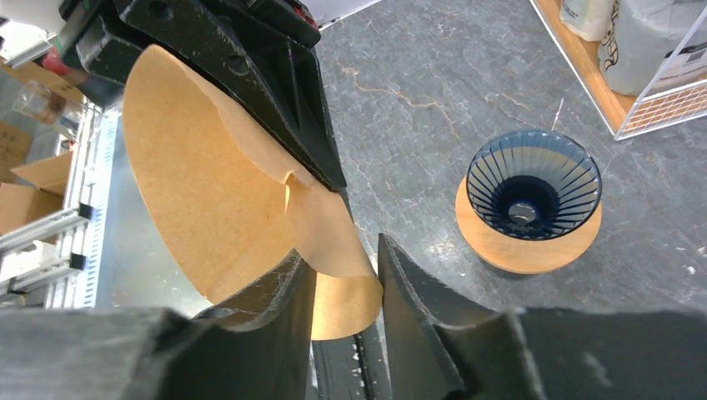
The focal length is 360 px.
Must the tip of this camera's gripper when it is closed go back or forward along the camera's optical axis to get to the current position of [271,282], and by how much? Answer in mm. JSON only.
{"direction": "back", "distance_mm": 54}

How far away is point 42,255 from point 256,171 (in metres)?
0.81

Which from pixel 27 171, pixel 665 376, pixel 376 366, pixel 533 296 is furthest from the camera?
pixel 27 171

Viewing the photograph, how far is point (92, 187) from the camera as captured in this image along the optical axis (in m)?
0.76

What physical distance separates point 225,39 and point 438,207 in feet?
1.32

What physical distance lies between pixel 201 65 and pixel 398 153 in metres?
0.43

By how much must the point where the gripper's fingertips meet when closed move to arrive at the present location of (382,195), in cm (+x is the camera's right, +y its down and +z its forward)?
(4.7, -2.6, 38.3)

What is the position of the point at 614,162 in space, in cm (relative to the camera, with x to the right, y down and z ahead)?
(32.7, -4.8, 44.3)

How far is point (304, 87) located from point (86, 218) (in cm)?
73.2

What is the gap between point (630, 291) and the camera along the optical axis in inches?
15.33

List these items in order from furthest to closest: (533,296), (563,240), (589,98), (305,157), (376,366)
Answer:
1. (589,98)
2. (376,366)
3. (533,296)
4. (563,240)
5. (305,157)

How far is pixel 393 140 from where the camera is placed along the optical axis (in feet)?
1.84

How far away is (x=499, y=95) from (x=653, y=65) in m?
0.18

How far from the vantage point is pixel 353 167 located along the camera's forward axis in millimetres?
567

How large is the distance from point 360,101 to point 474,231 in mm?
360

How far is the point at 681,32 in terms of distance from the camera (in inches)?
14.05

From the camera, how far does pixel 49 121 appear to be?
759 mm

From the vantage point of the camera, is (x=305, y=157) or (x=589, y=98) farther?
(x=589, y=98)

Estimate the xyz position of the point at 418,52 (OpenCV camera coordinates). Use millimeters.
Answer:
(113, -252, 610)

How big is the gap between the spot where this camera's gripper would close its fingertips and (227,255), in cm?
5.1

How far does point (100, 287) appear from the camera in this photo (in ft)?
2.11

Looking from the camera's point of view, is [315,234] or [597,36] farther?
[597,36]

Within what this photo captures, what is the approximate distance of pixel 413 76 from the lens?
59.4 cm

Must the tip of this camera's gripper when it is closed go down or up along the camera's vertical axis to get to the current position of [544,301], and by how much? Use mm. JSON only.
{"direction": "down", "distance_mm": 99}

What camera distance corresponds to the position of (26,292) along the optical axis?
0.70 meters

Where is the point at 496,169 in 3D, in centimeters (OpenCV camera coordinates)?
(12.8, -2.8, 31.9)
